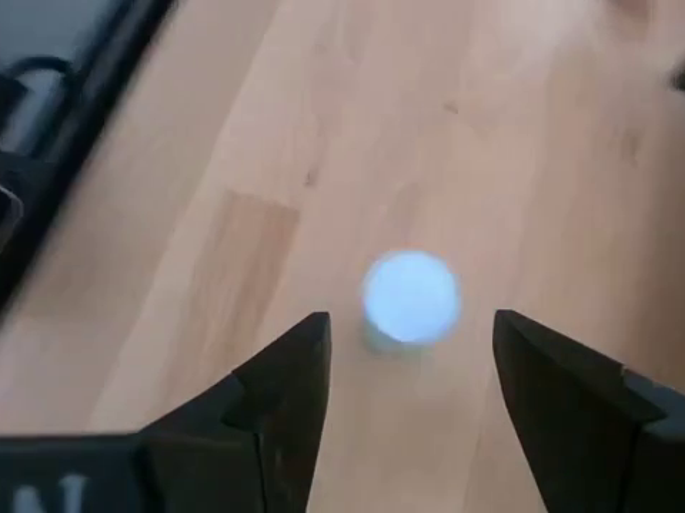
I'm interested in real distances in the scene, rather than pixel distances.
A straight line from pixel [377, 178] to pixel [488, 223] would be 5.3 cm long.
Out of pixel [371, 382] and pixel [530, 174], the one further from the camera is pixel [530, 174].
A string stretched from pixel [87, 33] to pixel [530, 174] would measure 21.4 cm.
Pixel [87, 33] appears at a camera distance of 22.2 cm.
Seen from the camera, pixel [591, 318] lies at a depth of 18.9 cm.
